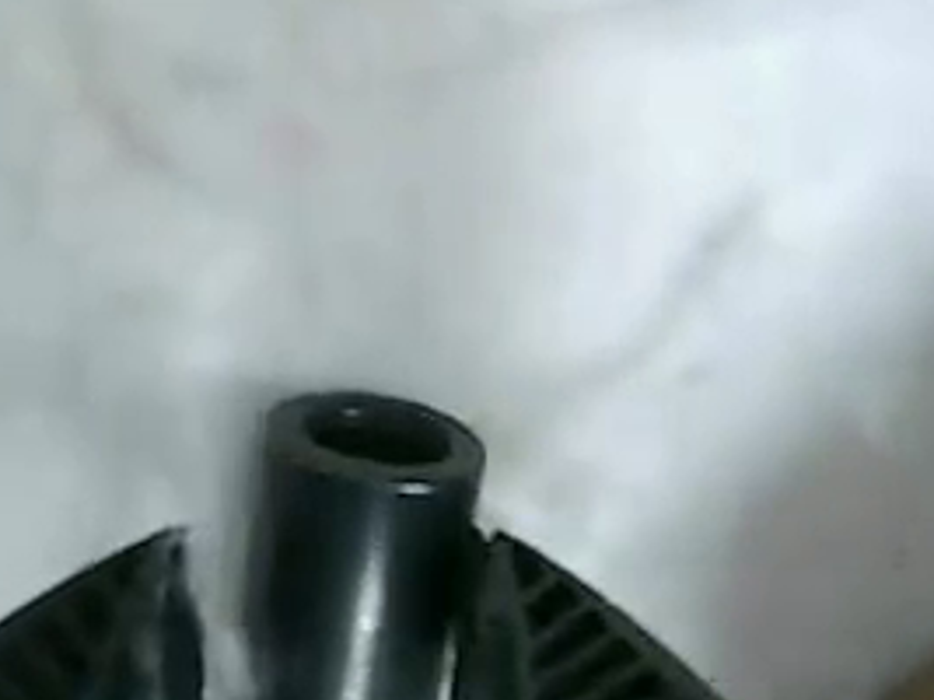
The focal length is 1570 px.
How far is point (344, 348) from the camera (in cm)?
13.4
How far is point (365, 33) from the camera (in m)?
0.126
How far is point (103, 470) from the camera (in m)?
0.137
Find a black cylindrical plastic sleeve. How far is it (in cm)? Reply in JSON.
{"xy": [358, 547], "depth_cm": 12.0}
